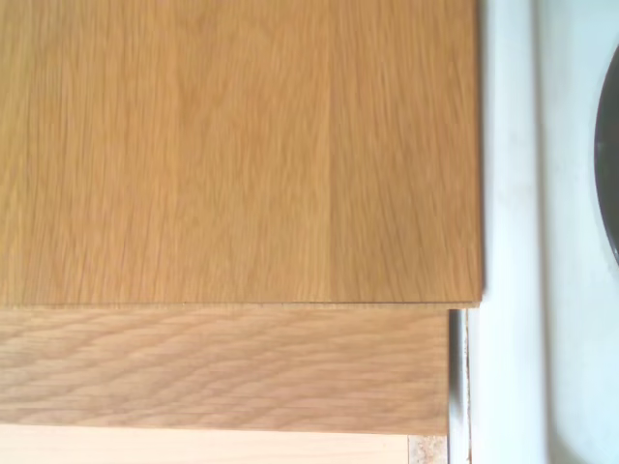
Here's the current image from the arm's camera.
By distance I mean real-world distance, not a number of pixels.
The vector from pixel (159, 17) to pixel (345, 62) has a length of 0.090 metres.
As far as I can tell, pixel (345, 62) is 0.261 metres from the camera.
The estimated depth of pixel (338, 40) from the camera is 0.261 metres.
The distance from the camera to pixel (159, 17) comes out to 0.271 metres.
